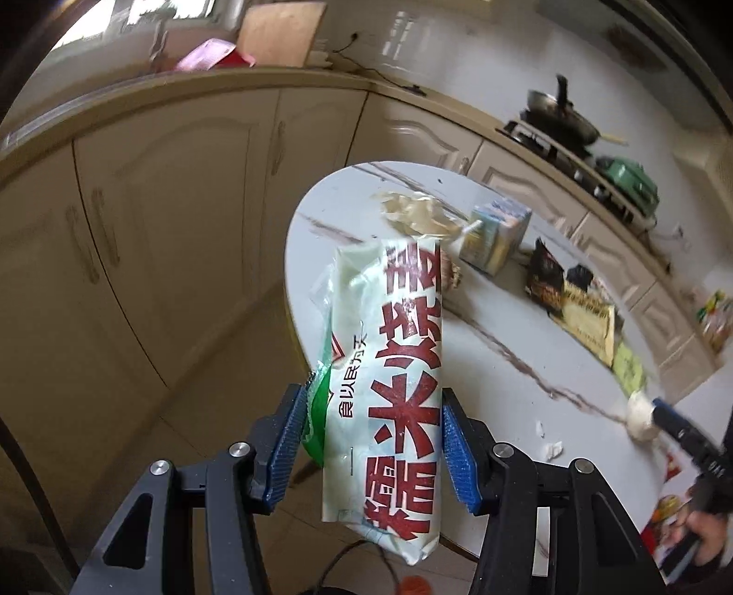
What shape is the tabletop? The tabletop has a rounded shape.
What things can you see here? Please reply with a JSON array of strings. ["gripper", "food wrapper", "table", "crumpled wrapper", "small carton", "snack packets", "cabinets", "countertop", "stove", "pan", "green pot", "cutting board", "hand"]
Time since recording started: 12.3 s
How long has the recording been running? It has been running for 12.3 s.
I need the actual distance from the surface at (476, 450) to the surface at (522, 279), not the on-screen one. (in centimetres) about 24.1 centimetres
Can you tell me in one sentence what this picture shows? A black gripper with blue pads holds a white food wrapper with red Chinese characters in a kitchen, above a white marble-patterned table scattered with packets and scraps.
If I'm looking through this camera, how far away is the surface at (260, 491)? (in centimetres) about 6.0 centimetres
Quick check: how far is the surface at (393, 76) from the white glutinous-rice wrapper at (392, 392)? (in centimetres) about 153.7 centimetres
